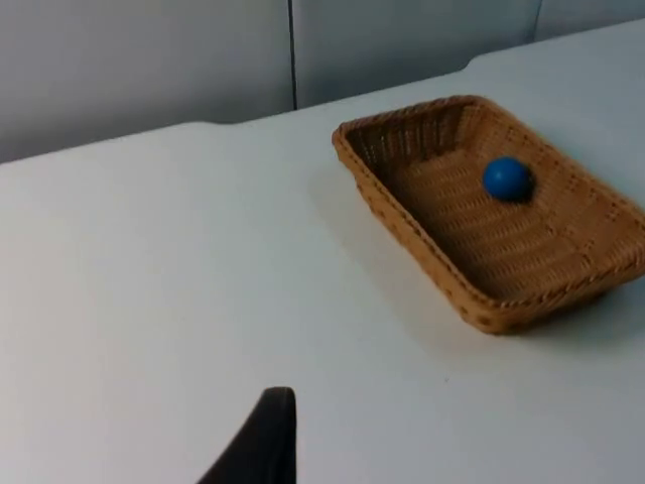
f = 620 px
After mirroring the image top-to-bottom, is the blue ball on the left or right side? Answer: Right
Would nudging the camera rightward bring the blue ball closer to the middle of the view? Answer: Yes
